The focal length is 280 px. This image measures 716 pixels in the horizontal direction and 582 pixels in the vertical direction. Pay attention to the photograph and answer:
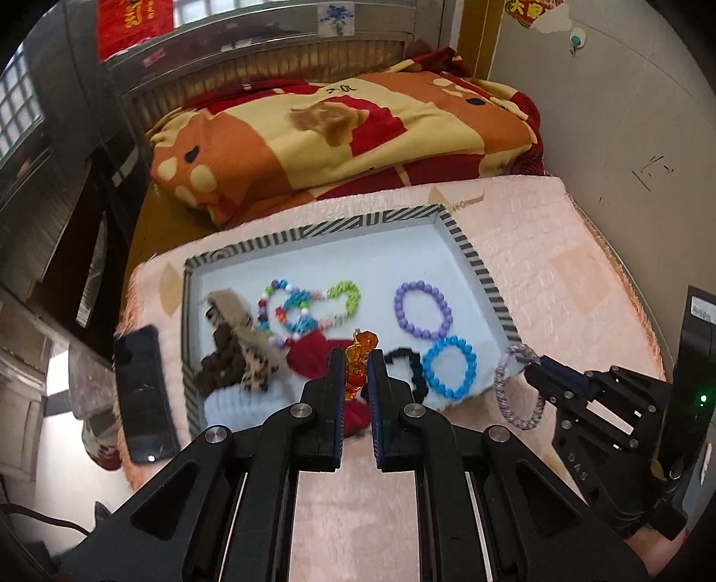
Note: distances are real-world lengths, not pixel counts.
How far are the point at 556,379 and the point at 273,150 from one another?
1.128 ft

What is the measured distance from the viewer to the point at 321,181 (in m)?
0.330

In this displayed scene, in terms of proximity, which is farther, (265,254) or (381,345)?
(265,254)

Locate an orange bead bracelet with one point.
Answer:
(358, 366)

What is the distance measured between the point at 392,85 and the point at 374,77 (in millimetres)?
57

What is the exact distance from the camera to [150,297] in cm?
28.1

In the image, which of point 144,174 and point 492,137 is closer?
point 492,137

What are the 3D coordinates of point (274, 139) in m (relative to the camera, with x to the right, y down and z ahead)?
(-0.095, -0.182, 0.282)

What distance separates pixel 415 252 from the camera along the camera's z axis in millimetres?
329

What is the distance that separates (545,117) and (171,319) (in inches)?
30.81

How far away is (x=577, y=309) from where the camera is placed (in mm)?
298

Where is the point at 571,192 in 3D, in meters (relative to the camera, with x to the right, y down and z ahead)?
(0.472, -0.218, 0.433)

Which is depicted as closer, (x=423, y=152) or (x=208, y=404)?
(x=208, y=404)

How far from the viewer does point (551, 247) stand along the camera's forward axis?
0.351m

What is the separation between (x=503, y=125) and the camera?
33.0cm

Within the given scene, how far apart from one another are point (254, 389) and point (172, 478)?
0.572 ft

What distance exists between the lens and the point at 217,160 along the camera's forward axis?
261mm

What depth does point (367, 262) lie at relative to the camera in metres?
0.319

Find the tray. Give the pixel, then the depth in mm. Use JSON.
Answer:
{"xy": [474, 259], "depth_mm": 293}
